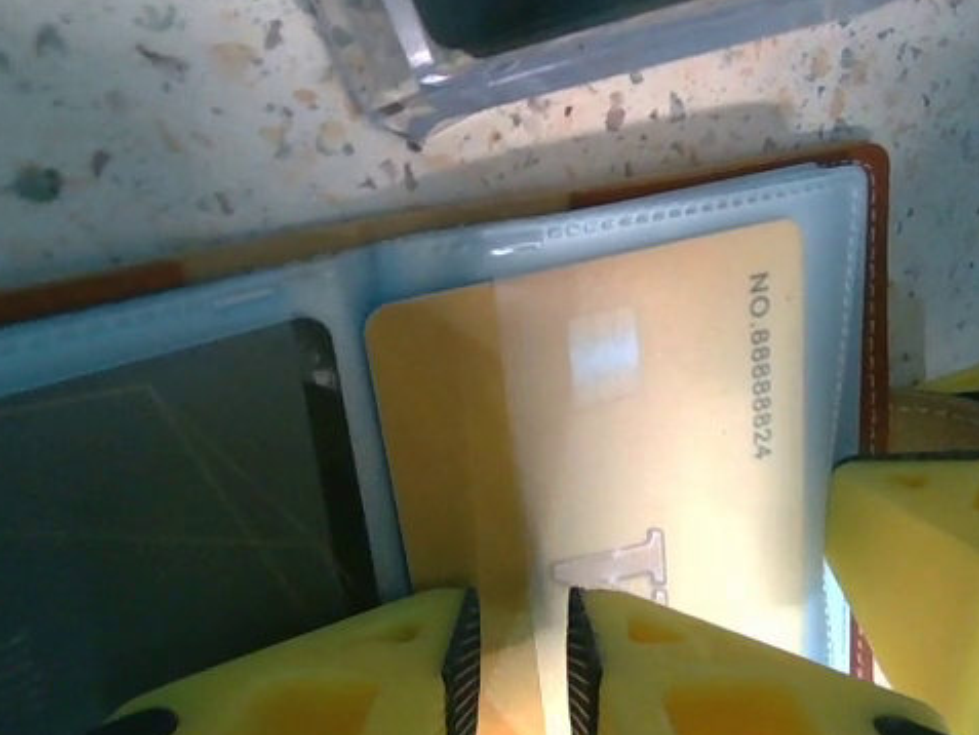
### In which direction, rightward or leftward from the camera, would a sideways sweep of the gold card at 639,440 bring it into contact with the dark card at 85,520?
leftward

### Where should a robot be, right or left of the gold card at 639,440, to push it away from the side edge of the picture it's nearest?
right

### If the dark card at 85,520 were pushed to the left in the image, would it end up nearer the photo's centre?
no

